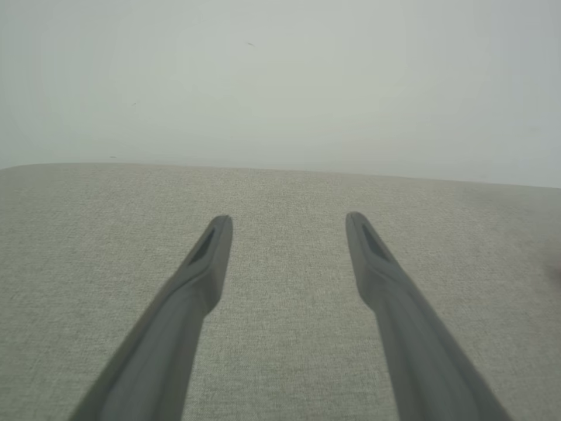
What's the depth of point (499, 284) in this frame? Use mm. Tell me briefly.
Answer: Around 260 mm.
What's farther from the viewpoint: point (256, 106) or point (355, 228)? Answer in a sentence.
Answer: That would be point (256, 106).
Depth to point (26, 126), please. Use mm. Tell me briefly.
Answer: Maybe 556 mm.
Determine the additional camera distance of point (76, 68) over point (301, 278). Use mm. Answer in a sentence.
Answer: It's 249 mm farther away.
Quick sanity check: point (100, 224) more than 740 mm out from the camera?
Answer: No
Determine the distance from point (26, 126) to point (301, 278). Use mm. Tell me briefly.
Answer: ~626 mm
